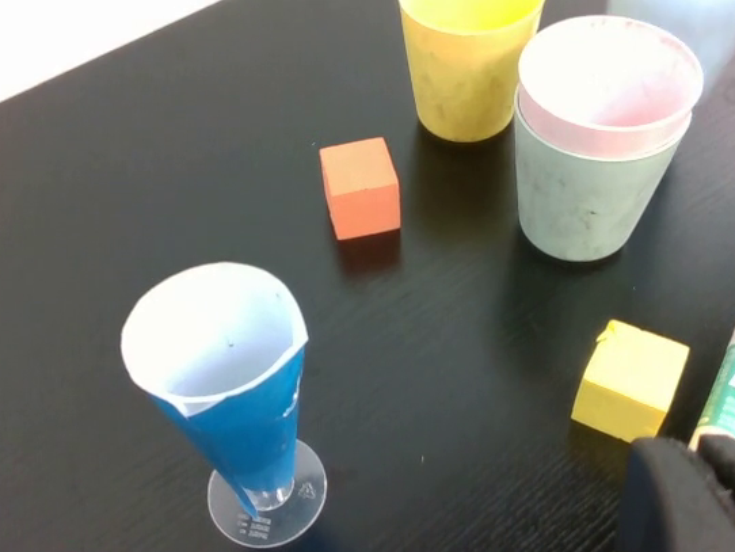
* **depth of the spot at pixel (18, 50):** 561 mm.
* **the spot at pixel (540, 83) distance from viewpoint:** 395 mm.
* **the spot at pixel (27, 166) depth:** 525 mm.
